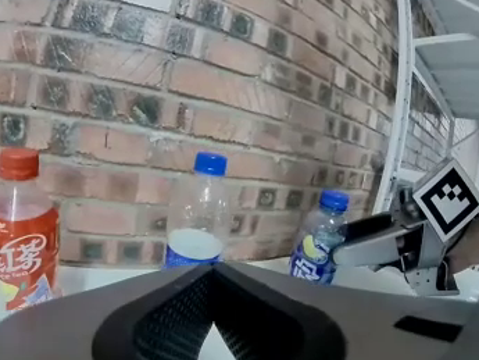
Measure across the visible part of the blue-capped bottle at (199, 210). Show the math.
Physical size ≈ 5.9 cm
Edges: (170, 208), (230, 214)
Size in the image = √((230 - 170)² + (214 - 208)²) = 60 px
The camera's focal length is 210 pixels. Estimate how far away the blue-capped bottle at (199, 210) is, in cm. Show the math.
Distance from the camera = focal length · physical size / size in the image = 210 · 5.9 / 60 = 20.6 cm
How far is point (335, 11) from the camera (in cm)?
42.3
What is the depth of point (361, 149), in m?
0.525
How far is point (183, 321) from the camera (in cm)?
7.6
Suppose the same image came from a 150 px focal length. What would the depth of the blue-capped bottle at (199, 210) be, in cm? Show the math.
Distance from the camera = focal length · physical size / size in the image = 150 · 5.9 / 60 = 14.8 cm
